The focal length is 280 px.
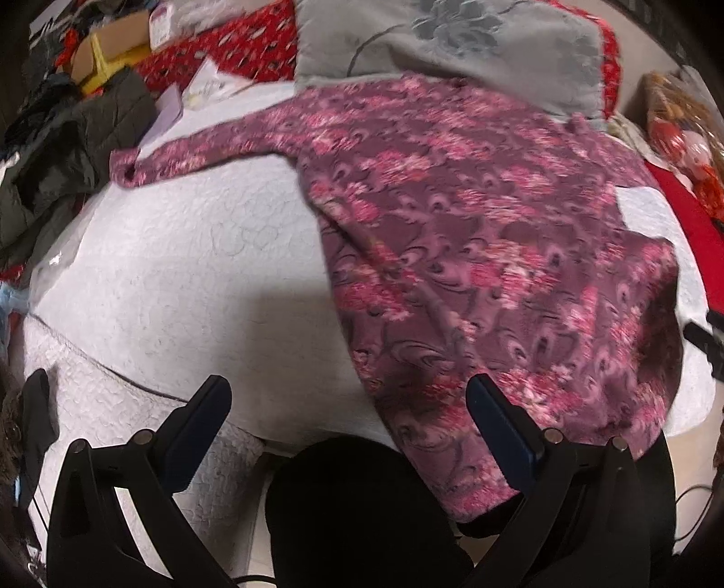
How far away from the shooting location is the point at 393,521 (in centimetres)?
13.2

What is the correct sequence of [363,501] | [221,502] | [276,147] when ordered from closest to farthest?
1. [363,501]
2. [221,502]
3. [276,147]

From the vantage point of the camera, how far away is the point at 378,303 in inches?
7.08

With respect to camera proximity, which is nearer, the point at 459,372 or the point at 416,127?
the point at 459,372

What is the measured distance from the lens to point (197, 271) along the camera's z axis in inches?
8.47

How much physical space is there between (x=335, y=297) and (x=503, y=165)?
0.762 ft

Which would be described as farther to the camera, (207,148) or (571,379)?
(207,148)

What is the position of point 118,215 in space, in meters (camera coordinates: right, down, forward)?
(-0.311, -0.110, 0.264)

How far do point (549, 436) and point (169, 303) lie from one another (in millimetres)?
274

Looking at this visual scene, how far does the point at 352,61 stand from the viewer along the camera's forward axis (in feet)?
1.146

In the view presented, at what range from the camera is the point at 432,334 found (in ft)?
0.538

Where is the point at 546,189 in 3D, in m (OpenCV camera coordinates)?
(0.207, -0.115, 0.227)

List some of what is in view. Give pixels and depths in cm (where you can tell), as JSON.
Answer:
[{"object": "white quilted bed", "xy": [181, 272], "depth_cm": 21.8}, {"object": "dark jacket", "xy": [59, 149]}]

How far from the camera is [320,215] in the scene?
213mm

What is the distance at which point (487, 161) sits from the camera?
24.6cm

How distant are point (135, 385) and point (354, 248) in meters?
0.262

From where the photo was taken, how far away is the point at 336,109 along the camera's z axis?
0.309 meters

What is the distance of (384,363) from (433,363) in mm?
31
